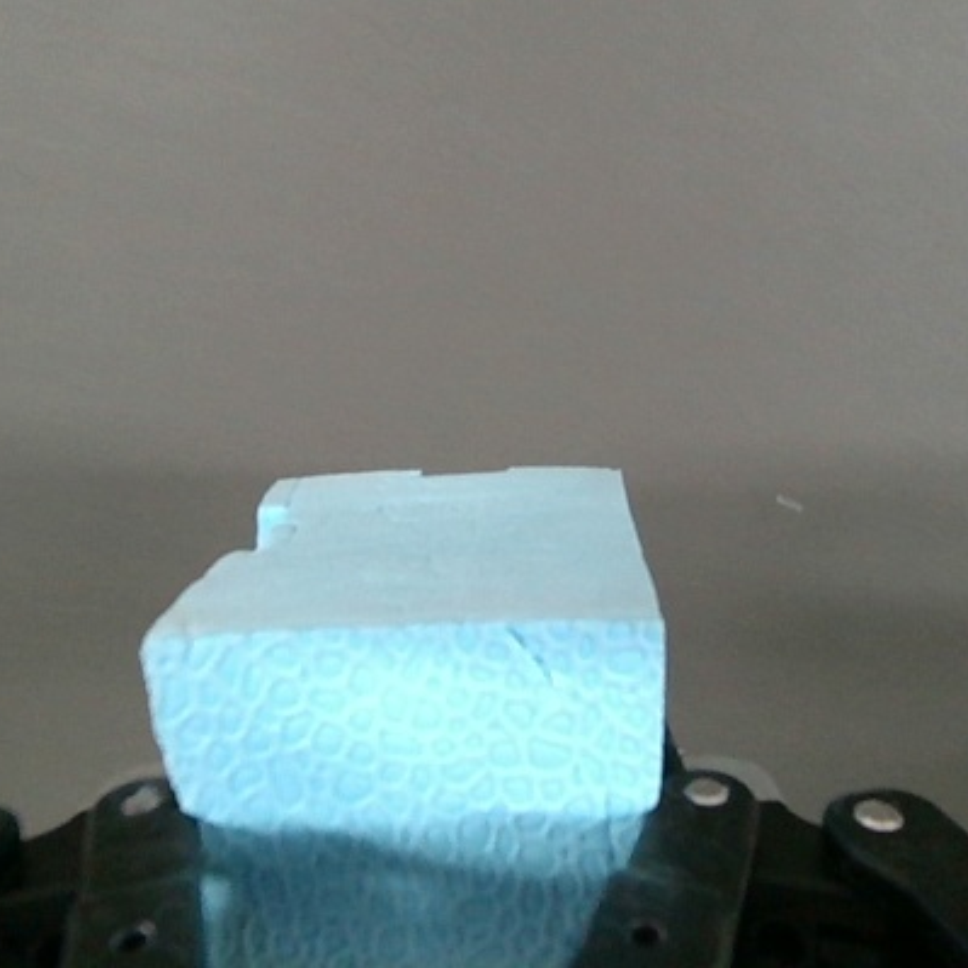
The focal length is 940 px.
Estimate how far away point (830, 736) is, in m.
0.364
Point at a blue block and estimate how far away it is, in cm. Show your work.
Pixel: (433, 651)
Opposite edges: (144, 665), (663, 654)
Apparent size = sqrt((663 - 144)**2 + (665 - 654)**2) = 519 px
Physical size ~ 5.8 cm
Distance from the camera = focal length * physical size / apparent size = 940 * 5.8 / 519 = 10.5 cm
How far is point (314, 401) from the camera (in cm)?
34.1
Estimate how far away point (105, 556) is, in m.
0.352
